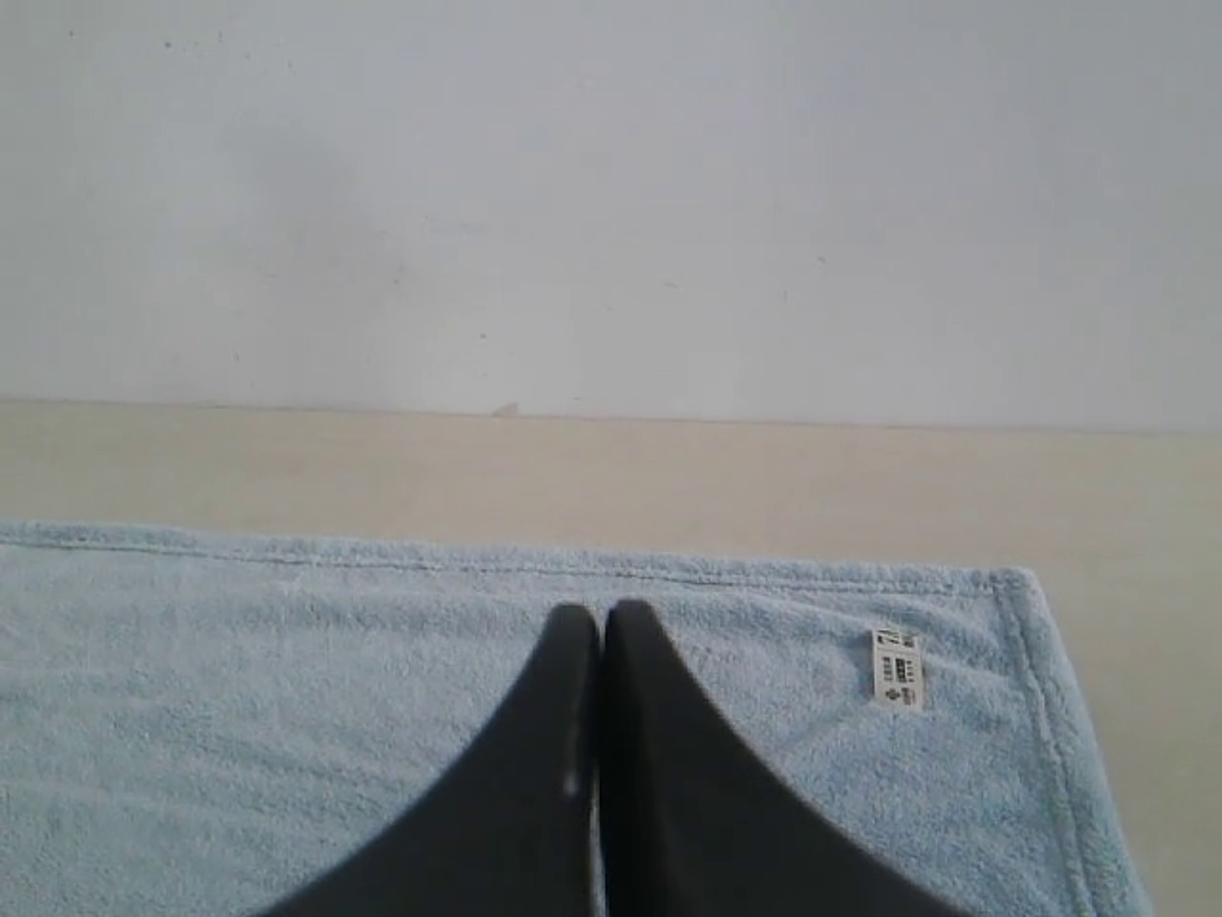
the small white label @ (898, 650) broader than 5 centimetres No
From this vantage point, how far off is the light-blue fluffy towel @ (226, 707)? 41.8 centimetres
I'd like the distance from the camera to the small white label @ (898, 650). 43.3 centimetres
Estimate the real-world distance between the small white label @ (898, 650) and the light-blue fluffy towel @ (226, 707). 30.2 centimetres
